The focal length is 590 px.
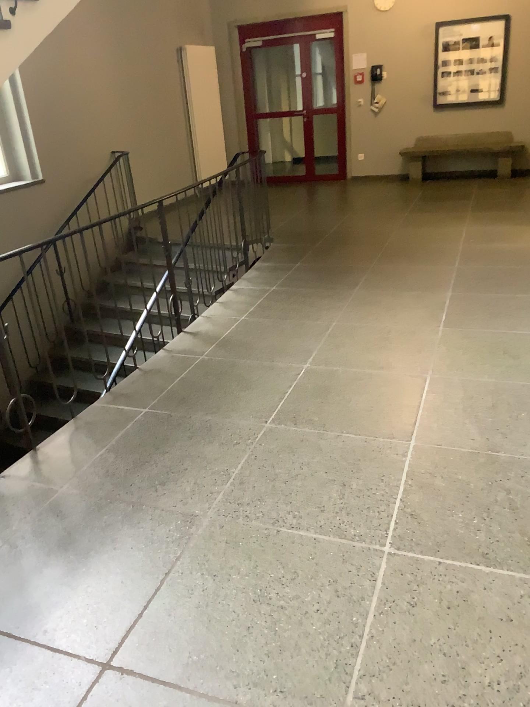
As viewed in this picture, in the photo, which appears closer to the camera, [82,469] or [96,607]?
[96,607]

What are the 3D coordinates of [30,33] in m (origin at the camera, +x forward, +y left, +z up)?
(3.60, 1.43, 1.92)

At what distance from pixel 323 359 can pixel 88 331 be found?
134cm

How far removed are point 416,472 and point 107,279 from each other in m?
2.12

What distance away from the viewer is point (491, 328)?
3.66 meters

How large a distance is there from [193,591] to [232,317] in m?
2.51

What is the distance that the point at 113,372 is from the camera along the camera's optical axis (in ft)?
10.8

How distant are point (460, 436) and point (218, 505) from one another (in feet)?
3.67

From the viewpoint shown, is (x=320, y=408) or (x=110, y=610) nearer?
(x=110, y=610)

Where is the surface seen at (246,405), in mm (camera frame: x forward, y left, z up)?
(3037, 94, -312)

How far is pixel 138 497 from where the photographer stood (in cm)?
241

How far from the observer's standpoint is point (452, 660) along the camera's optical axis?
162cm

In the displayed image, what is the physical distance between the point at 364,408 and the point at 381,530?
0.88 metres

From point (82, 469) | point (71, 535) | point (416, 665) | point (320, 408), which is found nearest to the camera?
point (416, 665)

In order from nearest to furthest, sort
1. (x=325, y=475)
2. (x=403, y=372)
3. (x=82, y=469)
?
(x=325, y=475), (x=82, y=469), (x=403, y=372)

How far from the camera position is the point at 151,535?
218 cm

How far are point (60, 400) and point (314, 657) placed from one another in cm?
185

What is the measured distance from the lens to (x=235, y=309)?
14.3 ft

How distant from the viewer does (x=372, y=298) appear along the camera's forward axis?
172 inches

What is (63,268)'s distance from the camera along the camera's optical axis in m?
2.98

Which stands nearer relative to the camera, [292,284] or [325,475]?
[325,475]

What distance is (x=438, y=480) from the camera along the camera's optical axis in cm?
234

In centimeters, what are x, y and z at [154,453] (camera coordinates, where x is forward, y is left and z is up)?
(270, 50, -49)
